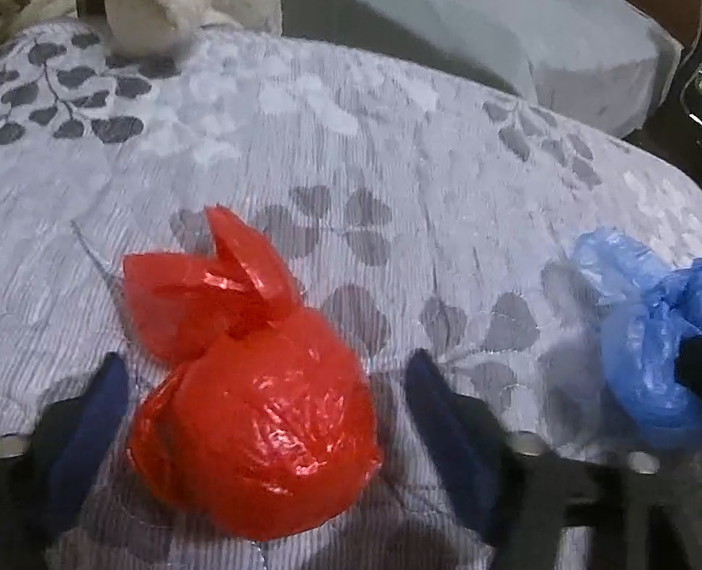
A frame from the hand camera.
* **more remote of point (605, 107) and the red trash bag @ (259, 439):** Point (605, 107).
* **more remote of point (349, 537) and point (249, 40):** Point (249, 40).
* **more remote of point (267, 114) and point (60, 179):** Point (267, 114).
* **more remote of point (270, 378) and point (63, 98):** Point (63, 98).
